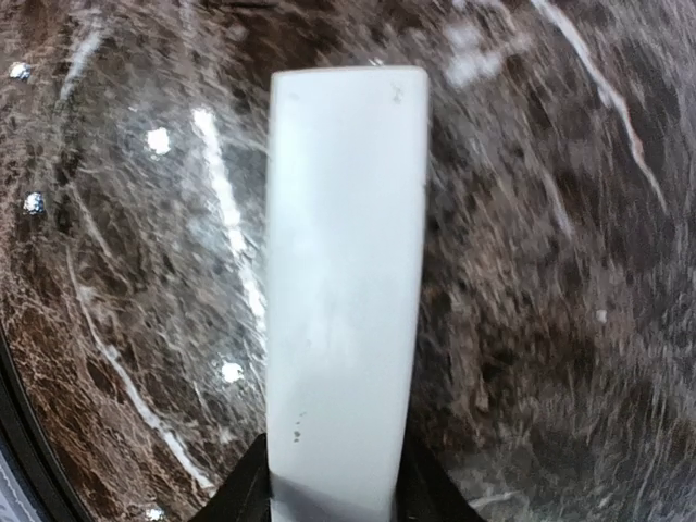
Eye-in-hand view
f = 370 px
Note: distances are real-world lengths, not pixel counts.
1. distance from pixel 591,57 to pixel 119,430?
roughly 19.1 cm
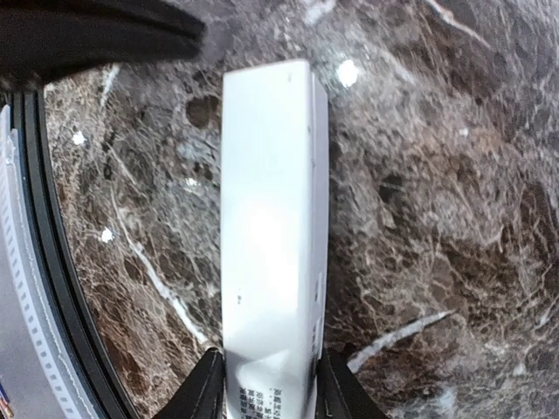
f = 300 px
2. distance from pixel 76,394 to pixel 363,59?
roughly 28.2 cm
